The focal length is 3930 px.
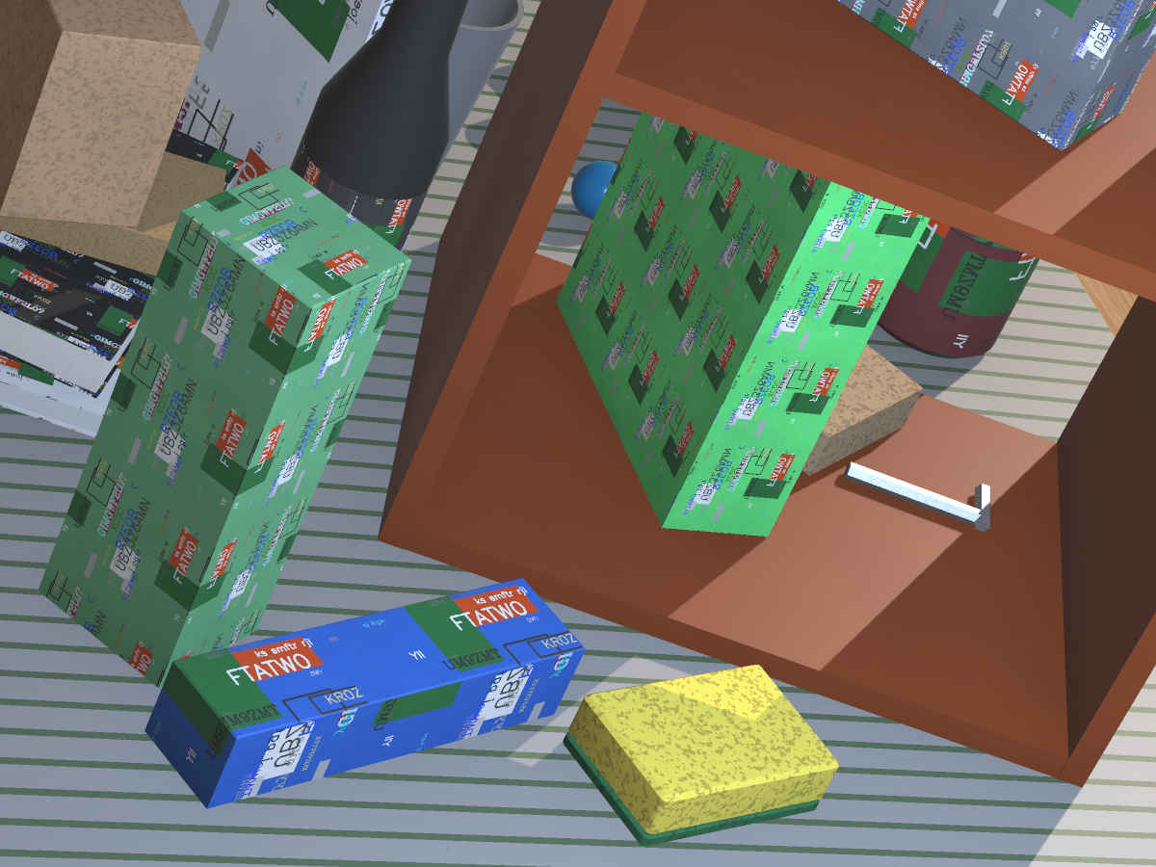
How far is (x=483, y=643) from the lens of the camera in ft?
5.30

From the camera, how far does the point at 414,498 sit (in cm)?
169.8

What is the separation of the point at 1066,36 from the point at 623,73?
0.647 ft

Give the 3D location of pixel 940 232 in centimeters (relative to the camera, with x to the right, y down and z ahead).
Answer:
(18.1, -10.0, 195.9)

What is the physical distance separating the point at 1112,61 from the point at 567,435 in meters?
0.32

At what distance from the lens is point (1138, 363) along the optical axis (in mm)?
1863

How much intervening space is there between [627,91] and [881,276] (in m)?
0.19

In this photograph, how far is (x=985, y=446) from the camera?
192.9cm

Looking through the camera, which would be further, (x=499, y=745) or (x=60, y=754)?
(x=499, y=745)

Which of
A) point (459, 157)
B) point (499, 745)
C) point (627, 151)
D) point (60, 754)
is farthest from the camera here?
point (459, 157)

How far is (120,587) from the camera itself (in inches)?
62.02

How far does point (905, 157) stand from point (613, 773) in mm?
280

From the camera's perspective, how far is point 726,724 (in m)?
1.65

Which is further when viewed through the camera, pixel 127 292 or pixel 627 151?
pixel 627 151

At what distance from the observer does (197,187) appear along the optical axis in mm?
1752

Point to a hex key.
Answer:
[926, 496]

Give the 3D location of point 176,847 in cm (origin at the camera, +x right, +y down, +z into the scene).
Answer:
(-15.5, 16.0, 151.4)

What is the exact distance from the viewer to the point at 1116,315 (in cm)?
368.6
